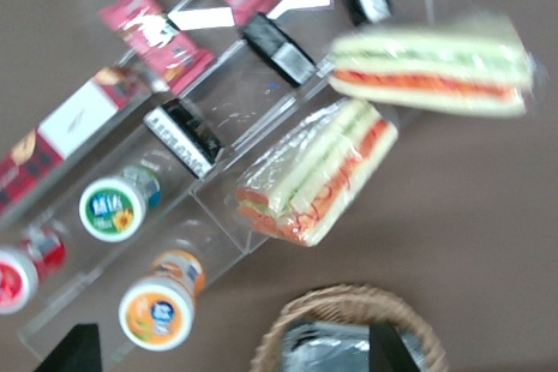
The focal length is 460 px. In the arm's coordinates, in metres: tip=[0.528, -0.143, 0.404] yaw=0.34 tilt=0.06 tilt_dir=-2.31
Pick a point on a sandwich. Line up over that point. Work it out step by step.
Sandwich: at (467, 66)
Where the gripper would land: (267, 210)
Offset right in the image ≈ 0.136 m
Offset up in the image ≈ 0.093 m
Image right, in the arm's axes = (cos(yaw), sin(yaw)) = (cos(0.34), sin(0.34)) = (0.943, 0.333)
Image up, in the arm's axes = (-sin(yaw), cos(yaw)) = (-0.333, 0.943)
Move = offset right × image right + offset up × image up = 0.136 × (0.943, 0.333) + 0.093 × (-0.333, 0.943) = (0.097, 0.133) m
New position = tip + move = (0.528, -0.143) + (0.097, 0.133) = (0.625, -0.010) m
Distance to move = √(0.097² + 0.133²) = 0.165 m
Lined up before moving (within 0.02 m)? 0.165 ≥ 0.02, so no
